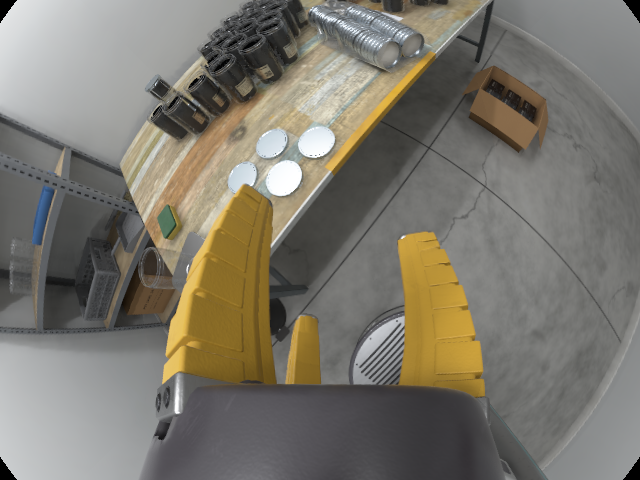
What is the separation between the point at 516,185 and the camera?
39.56 inches

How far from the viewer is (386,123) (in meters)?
1.292

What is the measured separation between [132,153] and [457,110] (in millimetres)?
1892

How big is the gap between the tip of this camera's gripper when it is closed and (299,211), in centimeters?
38.1

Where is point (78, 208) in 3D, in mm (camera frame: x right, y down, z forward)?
(-1353, -176, 791)

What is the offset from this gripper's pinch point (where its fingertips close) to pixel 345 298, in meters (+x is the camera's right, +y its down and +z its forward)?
(0.130, 0.291, 1.055)

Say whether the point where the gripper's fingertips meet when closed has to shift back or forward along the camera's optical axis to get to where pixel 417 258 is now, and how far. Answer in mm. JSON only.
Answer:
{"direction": "back", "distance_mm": 33}

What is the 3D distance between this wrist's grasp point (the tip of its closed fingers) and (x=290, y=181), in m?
0.409

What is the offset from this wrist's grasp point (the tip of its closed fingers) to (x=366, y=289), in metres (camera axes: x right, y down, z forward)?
(0.237, 0.240, 1.033)

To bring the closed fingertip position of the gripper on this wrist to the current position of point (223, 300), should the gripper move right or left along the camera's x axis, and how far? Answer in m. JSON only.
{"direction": "left", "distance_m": 0.027}

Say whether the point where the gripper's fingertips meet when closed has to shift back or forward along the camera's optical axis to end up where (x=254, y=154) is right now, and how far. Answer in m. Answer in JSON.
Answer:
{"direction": "forward", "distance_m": 0.435}

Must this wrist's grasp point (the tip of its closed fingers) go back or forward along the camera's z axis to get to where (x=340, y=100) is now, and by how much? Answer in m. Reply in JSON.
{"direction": "forward", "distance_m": 0.394}

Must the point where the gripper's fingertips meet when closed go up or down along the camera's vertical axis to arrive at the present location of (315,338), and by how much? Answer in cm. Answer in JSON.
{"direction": "down", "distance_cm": 4.5}

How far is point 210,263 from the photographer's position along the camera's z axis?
0.058 metres

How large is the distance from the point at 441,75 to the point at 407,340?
1906 mm

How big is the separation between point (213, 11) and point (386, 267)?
66.06 inches

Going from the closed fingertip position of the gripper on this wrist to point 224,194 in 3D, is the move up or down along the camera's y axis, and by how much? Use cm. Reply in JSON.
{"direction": "up", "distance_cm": 13.6}

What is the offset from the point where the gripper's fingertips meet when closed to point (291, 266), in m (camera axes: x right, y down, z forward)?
(-0.164, 0.135, 1.168)

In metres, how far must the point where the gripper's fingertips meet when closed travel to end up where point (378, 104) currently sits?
0.524

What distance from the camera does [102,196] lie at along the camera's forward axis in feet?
2.023
